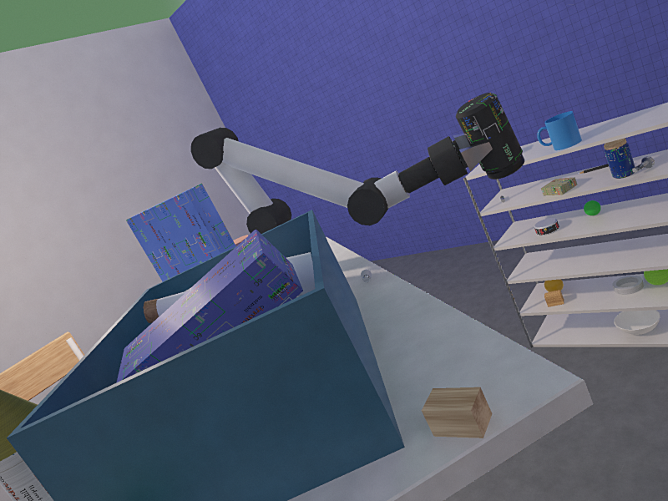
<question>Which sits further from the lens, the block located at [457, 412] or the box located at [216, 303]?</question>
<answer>The box</answer>
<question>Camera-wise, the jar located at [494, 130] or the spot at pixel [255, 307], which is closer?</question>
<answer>The spot at pixel [255, 307]</answer>
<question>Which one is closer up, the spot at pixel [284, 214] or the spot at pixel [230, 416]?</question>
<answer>The spot at pixel [230, 416]</answer>
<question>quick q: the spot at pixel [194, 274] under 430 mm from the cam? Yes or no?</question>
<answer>No</answer>
